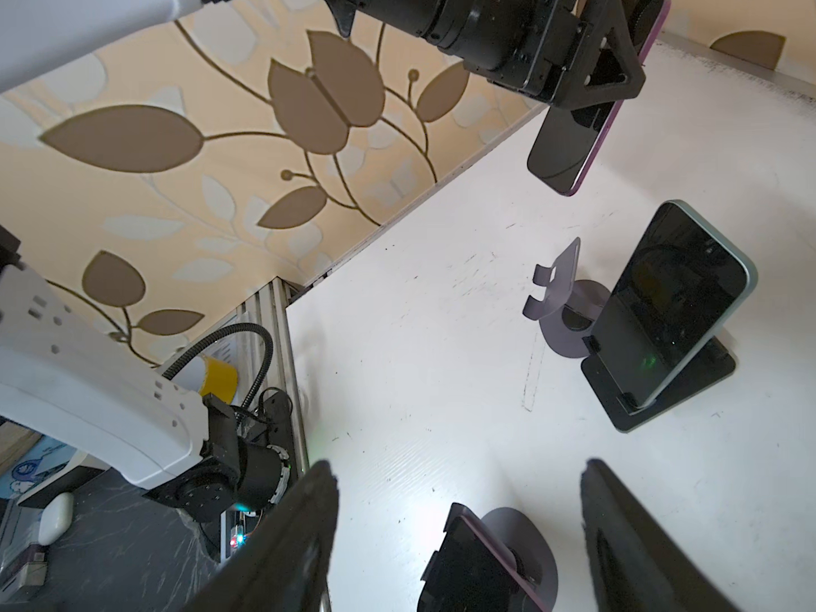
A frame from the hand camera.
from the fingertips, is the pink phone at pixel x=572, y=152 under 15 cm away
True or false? false
